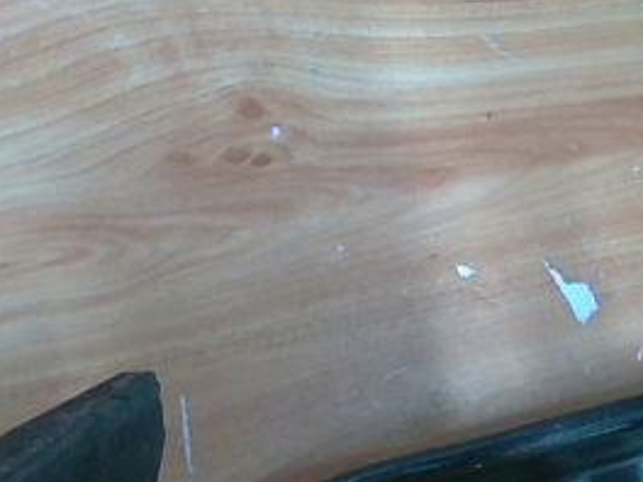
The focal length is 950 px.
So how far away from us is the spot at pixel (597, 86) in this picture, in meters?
Around 0.229 meters
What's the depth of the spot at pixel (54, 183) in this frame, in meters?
Around 0.198 meters
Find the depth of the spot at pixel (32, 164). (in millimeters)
Around 198 millimeters
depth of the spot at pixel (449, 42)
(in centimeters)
Around 22.2 centimeters
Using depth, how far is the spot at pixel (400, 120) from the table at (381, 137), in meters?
Around 0.006 meters
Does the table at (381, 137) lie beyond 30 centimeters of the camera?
No
